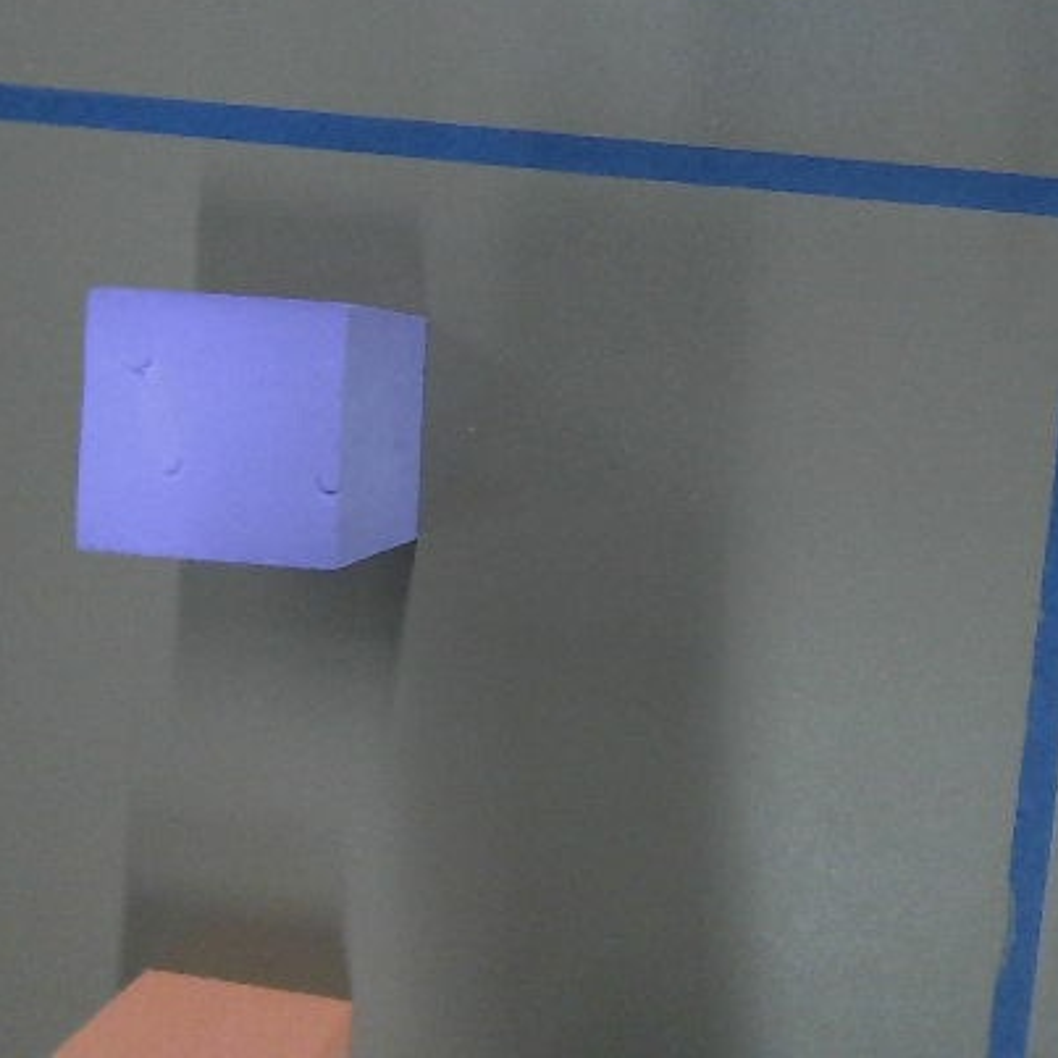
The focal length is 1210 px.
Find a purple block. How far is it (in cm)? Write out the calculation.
Position in the image: (250, 431)
Edge pixels: (79, 421), (420, 440)
Span in pixels = √((420 − 79)² + (440 − 421)²) = 342 px
Real span ≈ 8.2 cm
Distance = focal length × real span ÷ span in pixels = 1210 × 8.2 ÷ 342 = 29.0 cm
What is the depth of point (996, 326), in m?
0.31
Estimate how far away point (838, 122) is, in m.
0.31
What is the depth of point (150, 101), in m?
0.34
